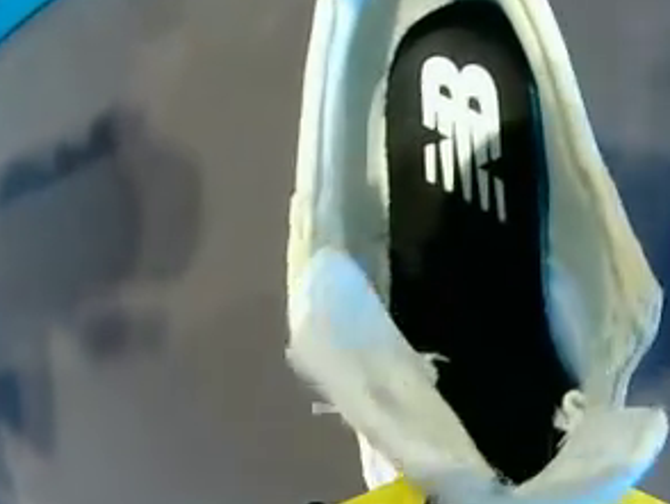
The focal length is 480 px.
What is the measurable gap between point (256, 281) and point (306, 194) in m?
0.111

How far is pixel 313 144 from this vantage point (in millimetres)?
129

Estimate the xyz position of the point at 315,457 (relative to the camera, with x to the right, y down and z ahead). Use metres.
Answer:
(-0.015, 0.099, 0.224)

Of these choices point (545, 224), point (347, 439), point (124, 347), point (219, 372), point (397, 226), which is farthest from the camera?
point (124, 347)

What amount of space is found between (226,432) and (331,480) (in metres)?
0.061

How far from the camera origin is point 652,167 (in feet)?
0.559

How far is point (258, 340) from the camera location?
9.06 inches

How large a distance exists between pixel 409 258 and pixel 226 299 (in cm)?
10.3

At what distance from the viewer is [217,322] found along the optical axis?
0.237 metres

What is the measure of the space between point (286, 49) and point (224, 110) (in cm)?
4.2

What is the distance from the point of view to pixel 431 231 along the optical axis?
0.168 metres

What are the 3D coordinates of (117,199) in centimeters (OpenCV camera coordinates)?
(-12.9, -3.1, 25.7)

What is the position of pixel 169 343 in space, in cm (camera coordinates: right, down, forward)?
(-9.3, 4.5, 24.8)

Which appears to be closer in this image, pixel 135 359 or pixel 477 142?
pixel 477 142

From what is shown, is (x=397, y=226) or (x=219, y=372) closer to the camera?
(x=397, y=226)

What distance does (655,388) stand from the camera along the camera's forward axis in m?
0.172

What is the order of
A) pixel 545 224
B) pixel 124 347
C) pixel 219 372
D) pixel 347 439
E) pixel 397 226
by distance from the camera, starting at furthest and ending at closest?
pixel 124 347
pixel 219 372
pixel 347 439
pixel 397 226
pixel 545 224

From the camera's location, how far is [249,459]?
0.777 feet

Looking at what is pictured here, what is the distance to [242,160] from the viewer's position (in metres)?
0.229

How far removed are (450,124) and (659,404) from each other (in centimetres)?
15.5

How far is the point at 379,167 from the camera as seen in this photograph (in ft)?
0.576

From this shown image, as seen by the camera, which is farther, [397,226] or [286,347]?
[286,347]

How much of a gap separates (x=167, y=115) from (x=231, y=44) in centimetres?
4.9
